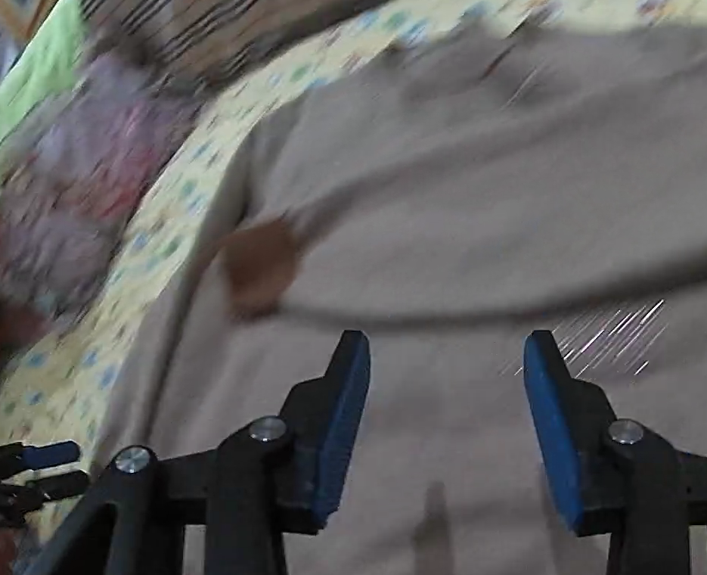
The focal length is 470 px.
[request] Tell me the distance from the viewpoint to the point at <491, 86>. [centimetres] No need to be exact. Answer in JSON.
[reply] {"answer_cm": 29}
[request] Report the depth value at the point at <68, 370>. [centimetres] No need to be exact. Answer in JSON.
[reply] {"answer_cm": 54}
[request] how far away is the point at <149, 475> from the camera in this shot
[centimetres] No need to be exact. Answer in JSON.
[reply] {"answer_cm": 8}
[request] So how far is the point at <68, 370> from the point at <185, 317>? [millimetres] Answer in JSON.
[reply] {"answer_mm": 354}
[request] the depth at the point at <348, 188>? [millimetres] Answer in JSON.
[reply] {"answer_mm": 318}
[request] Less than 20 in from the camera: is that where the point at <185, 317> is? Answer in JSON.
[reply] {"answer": true}
